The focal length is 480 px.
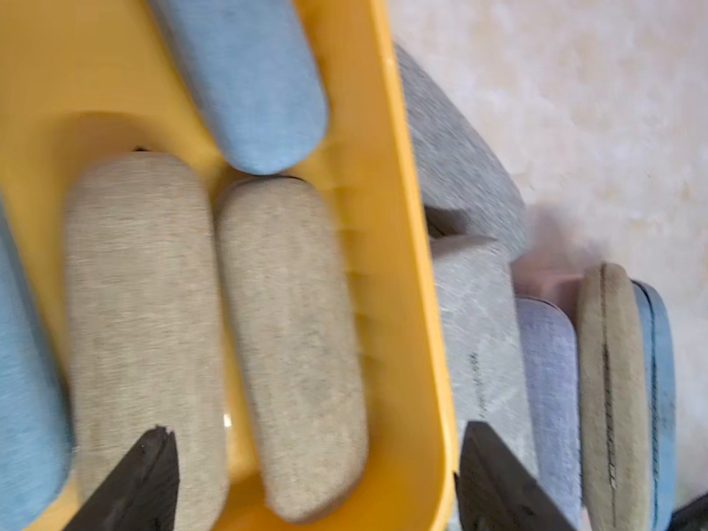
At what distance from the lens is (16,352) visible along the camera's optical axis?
0.172m

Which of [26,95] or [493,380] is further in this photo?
[493,380]

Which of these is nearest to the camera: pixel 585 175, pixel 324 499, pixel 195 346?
pixel 195 346

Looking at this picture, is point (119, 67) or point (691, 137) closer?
point (119, 67)

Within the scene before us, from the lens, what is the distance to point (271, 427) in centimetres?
23.2

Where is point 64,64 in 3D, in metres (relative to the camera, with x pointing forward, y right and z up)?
(0.196, -0.131, 0.084)

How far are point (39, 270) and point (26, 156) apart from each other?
4.7 cm

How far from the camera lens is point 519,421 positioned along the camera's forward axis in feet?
0.919

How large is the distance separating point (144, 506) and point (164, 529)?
1.4cm

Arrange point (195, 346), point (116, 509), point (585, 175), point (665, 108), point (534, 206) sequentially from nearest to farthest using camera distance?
point (116, 509)
point (195, 346)
point (534, 206)
point (585, 175)
point (665, 108)

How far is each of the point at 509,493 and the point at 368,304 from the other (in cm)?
17.5

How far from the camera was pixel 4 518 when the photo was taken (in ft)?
0.587

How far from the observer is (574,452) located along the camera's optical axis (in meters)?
0.310

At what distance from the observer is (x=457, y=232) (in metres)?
0.287

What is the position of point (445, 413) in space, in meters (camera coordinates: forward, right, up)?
(0.241, 0.040, -0.061)

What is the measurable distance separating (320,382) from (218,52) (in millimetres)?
151

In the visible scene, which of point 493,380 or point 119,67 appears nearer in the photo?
point 119,67

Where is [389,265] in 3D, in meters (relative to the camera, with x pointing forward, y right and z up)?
(0.239, 0.016, 0.002)

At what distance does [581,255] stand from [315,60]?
26.9 centimetres

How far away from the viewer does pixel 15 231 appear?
19.5 centimetres

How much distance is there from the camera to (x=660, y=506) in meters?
0.359

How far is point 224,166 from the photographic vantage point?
23.8 cm

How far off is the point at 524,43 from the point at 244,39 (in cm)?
24.0
